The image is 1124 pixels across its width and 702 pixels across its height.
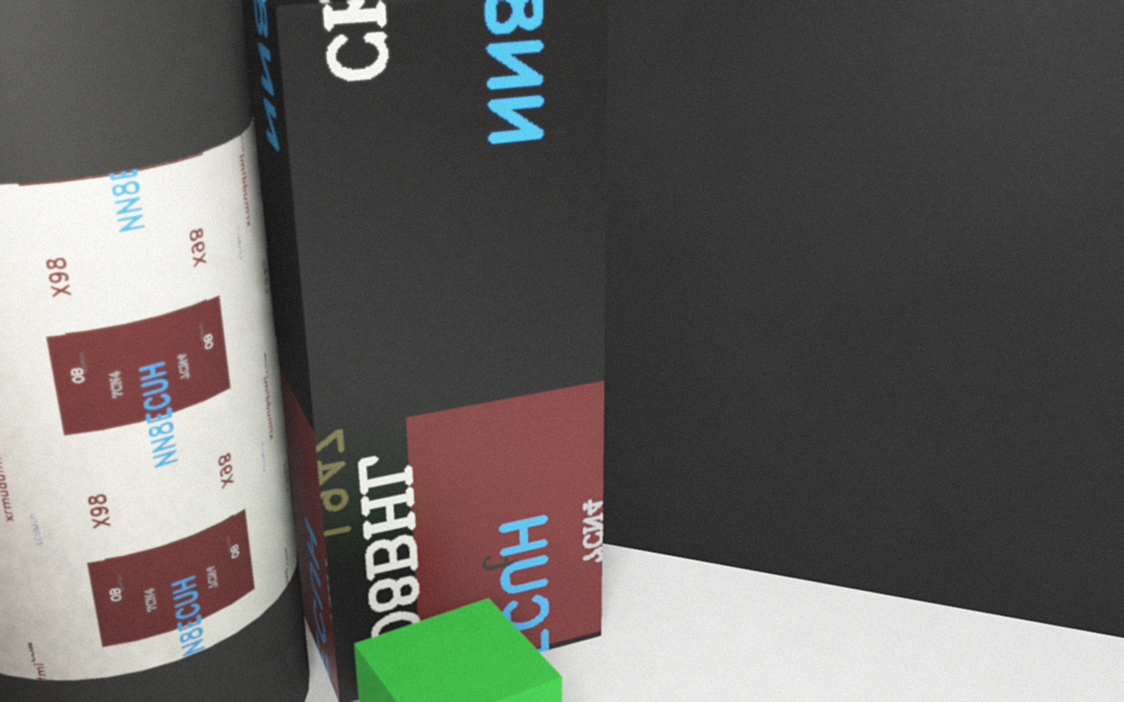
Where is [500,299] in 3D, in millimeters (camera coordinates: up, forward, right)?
(13, 311, -15)

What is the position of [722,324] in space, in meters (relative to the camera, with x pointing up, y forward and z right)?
(0.014, 0.665, 0.084)

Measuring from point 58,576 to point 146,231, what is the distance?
3.15 inches

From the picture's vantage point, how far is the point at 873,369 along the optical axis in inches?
25.48

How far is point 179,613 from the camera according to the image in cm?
28.9

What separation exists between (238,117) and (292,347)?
6.5cm

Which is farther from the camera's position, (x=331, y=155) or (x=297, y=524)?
(x=297, y=524)

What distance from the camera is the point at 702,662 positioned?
35.5 cm

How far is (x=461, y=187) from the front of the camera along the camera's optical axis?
0.30m

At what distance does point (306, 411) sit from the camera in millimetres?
311

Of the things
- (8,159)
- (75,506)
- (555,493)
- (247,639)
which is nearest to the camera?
(8,159)

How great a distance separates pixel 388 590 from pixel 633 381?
37.7 centimetres

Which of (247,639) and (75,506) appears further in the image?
(247,639)

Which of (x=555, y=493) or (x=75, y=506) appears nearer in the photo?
(x=75, y=506)

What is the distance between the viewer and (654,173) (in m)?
0.65

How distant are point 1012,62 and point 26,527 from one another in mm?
466

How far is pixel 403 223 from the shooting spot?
0.964 feet

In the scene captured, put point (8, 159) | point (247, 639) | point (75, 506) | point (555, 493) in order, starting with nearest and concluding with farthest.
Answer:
point (8, 159), point (75, 506), point (247, 639), point (555, 493)

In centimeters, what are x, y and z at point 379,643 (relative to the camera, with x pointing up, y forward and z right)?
(-7.0, 30.4, -4.4)

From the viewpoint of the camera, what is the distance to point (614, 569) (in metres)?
0.40

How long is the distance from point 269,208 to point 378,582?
9.9 centimetres

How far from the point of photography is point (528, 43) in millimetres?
290

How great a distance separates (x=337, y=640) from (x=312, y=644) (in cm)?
3.7
